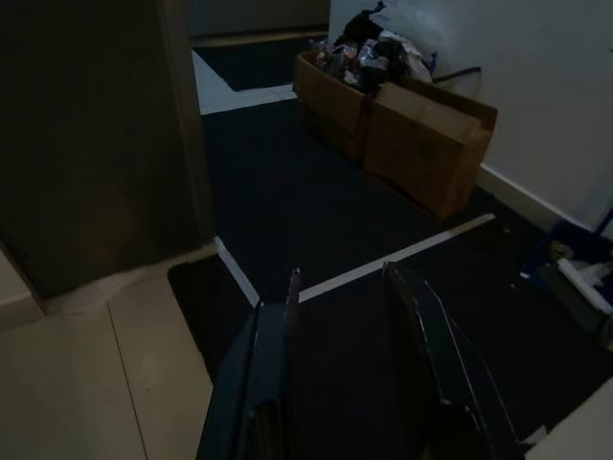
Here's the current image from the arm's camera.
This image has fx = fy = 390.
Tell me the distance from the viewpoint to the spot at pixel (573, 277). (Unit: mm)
1074 millimeters
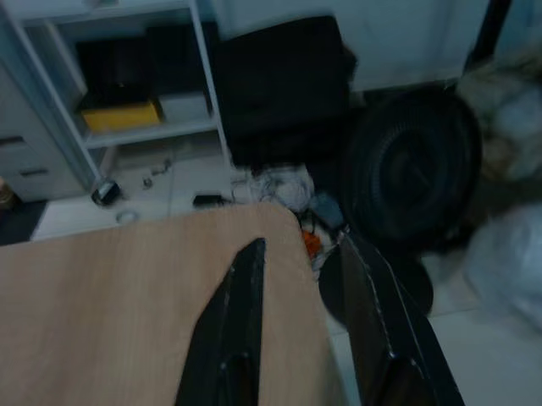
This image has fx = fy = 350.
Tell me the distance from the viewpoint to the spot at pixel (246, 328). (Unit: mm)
69 millimeters
